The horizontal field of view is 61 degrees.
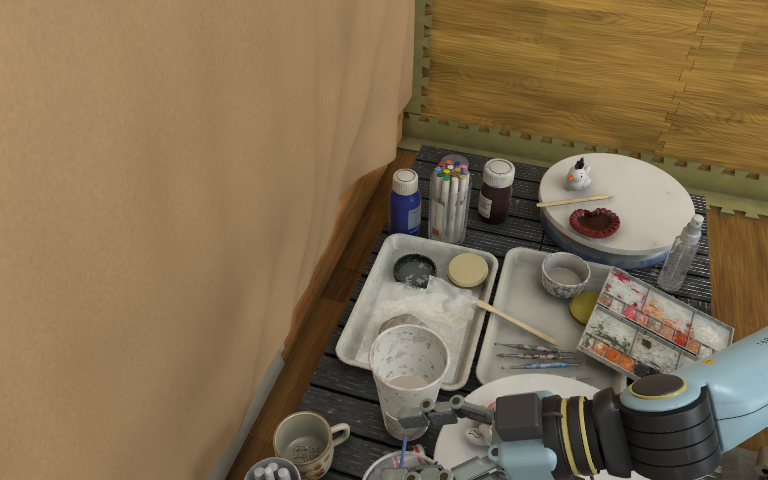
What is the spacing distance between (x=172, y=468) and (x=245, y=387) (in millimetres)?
156

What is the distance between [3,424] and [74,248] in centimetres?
13.7

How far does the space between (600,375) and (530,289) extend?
0.185 m

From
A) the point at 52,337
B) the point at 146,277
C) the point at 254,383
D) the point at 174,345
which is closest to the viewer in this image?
the point at 52,337

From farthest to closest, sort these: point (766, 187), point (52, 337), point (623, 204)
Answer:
point (766, 187)
point (623, 204)
point (52, 337)

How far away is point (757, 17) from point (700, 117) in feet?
0.748

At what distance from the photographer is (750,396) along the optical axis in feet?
1.646

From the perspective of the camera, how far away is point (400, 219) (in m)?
1.114

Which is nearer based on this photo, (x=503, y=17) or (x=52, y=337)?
(x=52, y=337)

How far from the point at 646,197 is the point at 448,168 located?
0.374m

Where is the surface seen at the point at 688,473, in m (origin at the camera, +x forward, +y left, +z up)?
(0.482, -0.227, -0.174)

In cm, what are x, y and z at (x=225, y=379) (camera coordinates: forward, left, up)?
(82.5, 20.2, -17.8)

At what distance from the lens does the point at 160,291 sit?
0.631m

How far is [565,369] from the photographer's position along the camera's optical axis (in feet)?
3.135

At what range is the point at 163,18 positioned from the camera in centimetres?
55.5

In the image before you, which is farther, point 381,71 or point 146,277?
point 381,71

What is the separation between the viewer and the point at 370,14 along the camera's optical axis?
1071 millimetres

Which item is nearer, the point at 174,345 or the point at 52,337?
the point at 52,337

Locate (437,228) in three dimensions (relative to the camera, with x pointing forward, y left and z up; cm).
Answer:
(111.9, -9.3, 2.0)

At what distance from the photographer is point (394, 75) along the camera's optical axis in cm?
123.7

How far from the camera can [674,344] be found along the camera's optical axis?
967mm

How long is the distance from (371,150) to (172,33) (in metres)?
0.681

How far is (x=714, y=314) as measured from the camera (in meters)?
1.227
